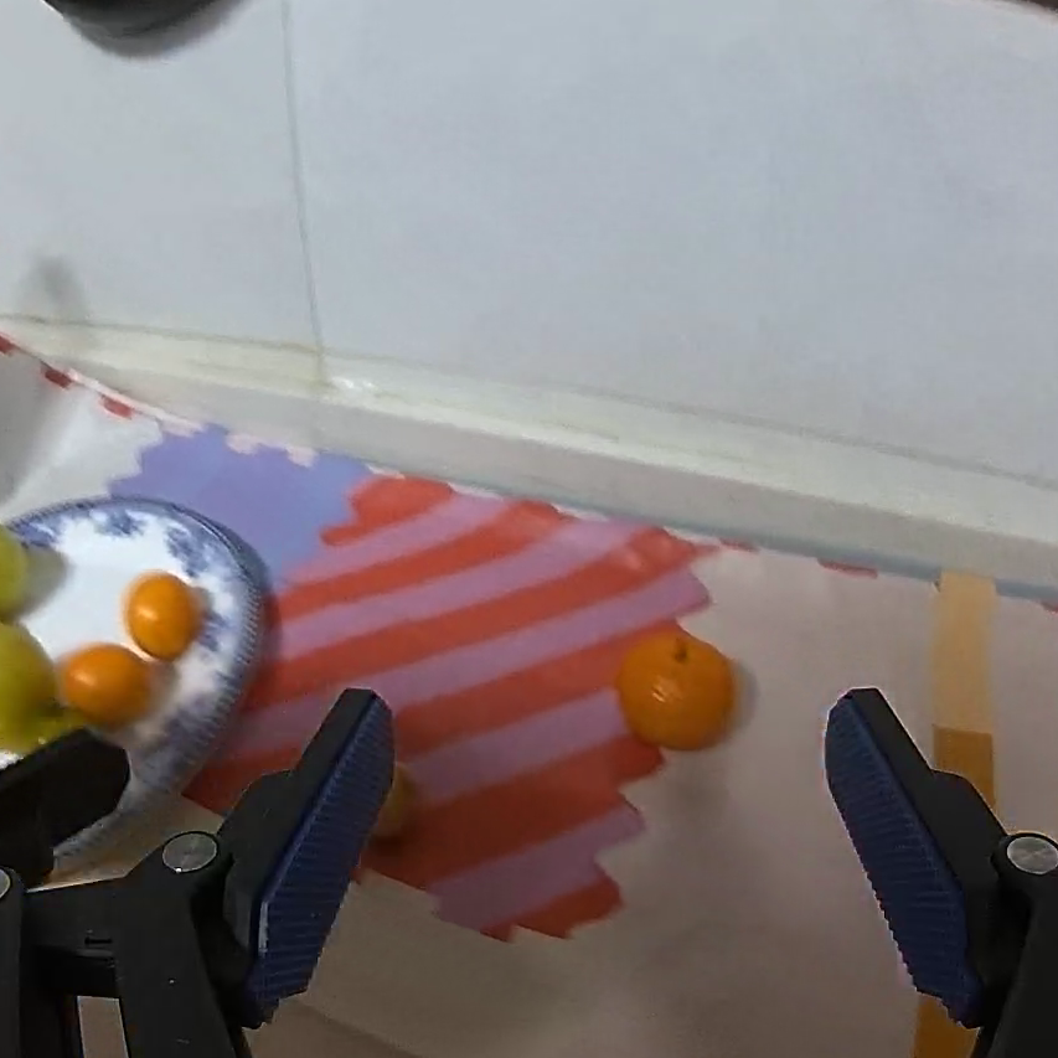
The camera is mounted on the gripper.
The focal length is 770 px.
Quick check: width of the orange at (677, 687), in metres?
About 0.042 m, judging by the image.
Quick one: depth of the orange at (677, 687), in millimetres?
Estimated at 243 mm.
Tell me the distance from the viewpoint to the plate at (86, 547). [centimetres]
It's roughly 31.5 cm from the lens.
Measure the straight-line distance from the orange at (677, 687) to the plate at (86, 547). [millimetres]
Best guess: 294 mm.
